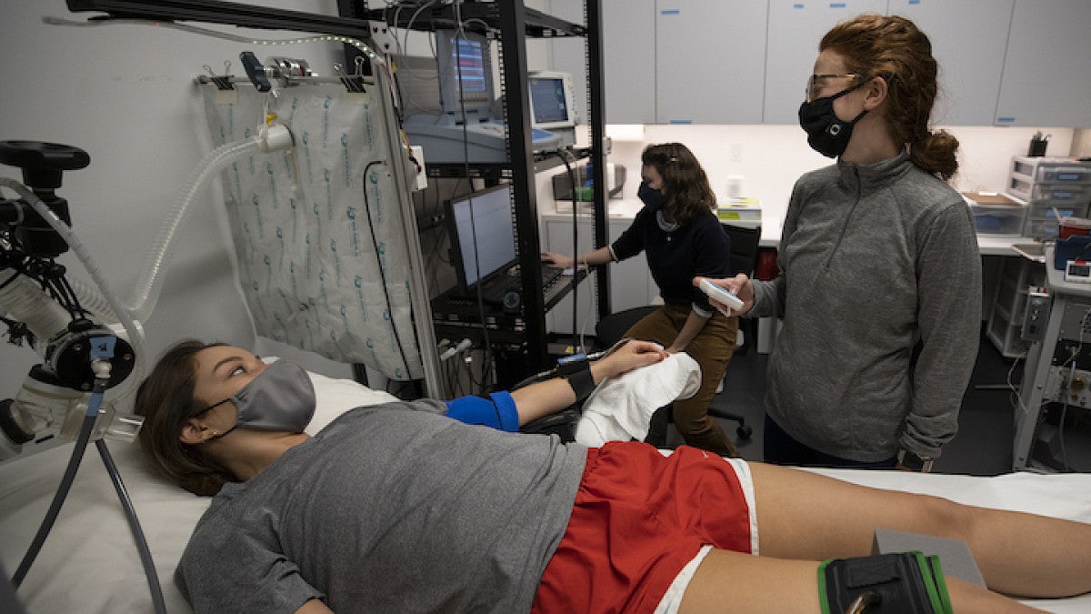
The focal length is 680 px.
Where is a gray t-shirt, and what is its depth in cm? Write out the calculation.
Position in the image: (388, 518)
Edges: (182, 558), (578, 485)
Apparent size = √((578 - 182)² + (558 - 485)²) = 403 px
True size ≈ 51.6 cm
Depth = focal length × true size / apparent size = 680 × 51.6 / 403 = 87.1 cm
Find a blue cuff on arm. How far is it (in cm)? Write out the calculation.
Position in the image: (486, 411)
Edges: (447, 407), (518, 414)
Apparent size = √((518 - 447)² + (414 - 407)²) = 71 px
True size ≈ 12.0 cm
Depth = focal length × true size / apparent size = 680 × 12.0 / 71 = 114.9 cm
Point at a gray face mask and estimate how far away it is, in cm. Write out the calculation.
Position in the image: (275, 400)
Edges: (205, 410), (313, 386)
Apparent size = √((313 - 205)² + (410 - 386)²) = 111 px
True size ≈ 16.4 cm
Depth = focal length × true size / apparent size = 680 × 16.4 / 111 = 100.5 cm
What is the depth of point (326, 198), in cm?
117.1
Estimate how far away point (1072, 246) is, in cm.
161.3
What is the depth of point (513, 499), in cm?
88.6
